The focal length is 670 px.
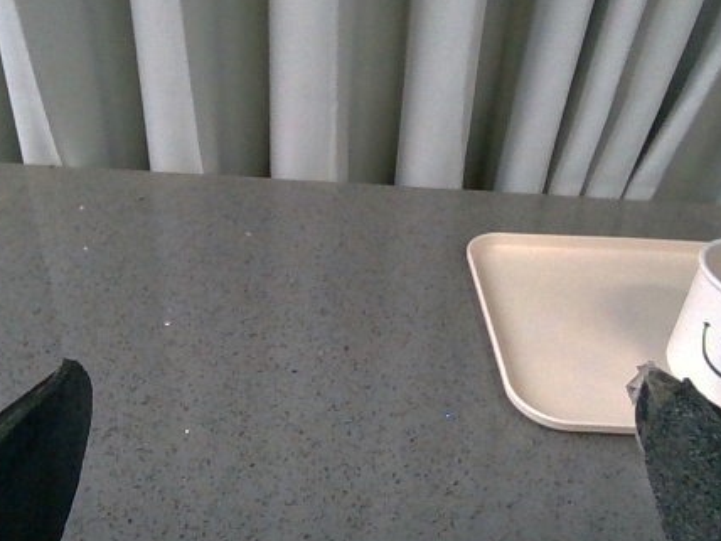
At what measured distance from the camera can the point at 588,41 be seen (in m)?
0.616

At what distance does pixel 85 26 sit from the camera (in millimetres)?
616

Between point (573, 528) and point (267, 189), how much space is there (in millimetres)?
427

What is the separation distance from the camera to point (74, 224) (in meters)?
0.590

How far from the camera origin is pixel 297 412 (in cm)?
41.8

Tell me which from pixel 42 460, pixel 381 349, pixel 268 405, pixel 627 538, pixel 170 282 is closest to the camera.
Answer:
pixel 42 460

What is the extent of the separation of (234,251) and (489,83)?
0.983 ft

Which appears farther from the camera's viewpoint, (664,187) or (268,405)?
(664,187)

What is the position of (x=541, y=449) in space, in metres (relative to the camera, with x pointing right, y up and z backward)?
(0.105, -0.104, -0.409)

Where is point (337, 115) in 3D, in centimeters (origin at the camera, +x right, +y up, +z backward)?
(-2.3, 14.9, -64.3)

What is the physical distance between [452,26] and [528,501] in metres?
0.400

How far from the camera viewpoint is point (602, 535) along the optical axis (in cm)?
36.4

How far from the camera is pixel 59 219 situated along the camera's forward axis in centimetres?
59.7

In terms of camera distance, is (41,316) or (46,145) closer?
(41,316)

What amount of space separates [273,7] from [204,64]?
0.086 m

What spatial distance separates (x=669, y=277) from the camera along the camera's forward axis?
1.903 feet

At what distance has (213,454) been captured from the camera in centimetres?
38.4

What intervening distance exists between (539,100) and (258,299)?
0.331m

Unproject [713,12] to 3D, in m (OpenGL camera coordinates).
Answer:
(0.305, 0.224, -0.602)

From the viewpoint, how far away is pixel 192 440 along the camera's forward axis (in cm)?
39.1

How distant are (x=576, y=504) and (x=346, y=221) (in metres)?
0.329

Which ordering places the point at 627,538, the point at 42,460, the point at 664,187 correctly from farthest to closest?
the point at 664,187 → the point at 627,538 → the point at 42,460

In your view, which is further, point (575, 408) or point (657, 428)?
point (575, 408)
